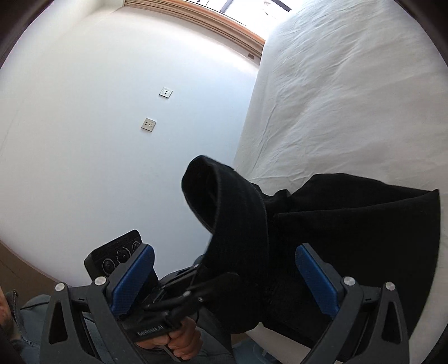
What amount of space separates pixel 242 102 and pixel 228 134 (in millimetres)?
410

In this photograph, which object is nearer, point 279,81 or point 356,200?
point 356,200

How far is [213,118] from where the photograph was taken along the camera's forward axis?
1403 mm

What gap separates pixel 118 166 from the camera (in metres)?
1.10

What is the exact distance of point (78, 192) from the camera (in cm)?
95.9

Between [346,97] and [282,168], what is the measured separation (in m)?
0.22

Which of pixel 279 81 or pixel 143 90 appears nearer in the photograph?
pixel 279 81

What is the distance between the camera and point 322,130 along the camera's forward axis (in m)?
0.29

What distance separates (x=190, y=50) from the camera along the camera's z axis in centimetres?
131.9

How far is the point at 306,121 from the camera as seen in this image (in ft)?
1.09

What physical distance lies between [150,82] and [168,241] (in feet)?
4.43

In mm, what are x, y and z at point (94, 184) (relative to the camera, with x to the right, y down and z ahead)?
(-948, -66, 1020)

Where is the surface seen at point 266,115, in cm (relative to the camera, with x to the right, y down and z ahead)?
(13.8, -24.7, 49.3)

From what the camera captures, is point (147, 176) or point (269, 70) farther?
point (147, 176)

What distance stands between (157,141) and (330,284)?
53.46 inches

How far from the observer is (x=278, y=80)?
493 mm

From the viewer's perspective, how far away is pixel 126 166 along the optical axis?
112.8 centimetres
